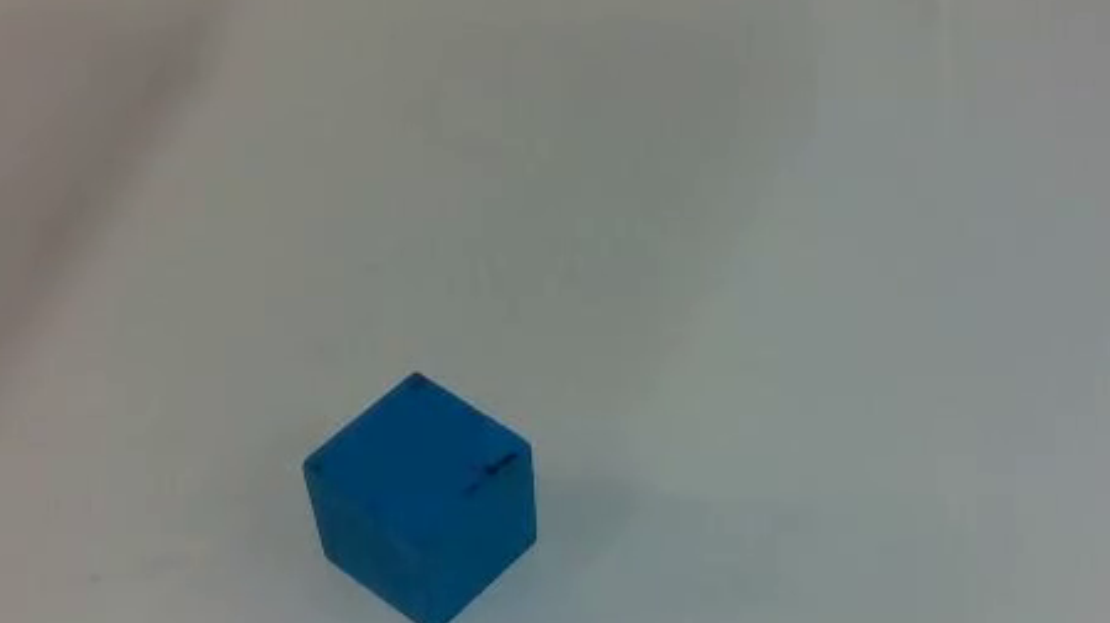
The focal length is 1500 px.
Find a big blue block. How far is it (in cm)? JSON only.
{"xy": [419, 503], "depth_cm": 43.7}
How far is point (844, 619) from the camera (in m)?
0.468
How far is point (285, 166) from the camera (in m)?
0.617
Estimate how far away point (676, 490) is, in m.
0.503
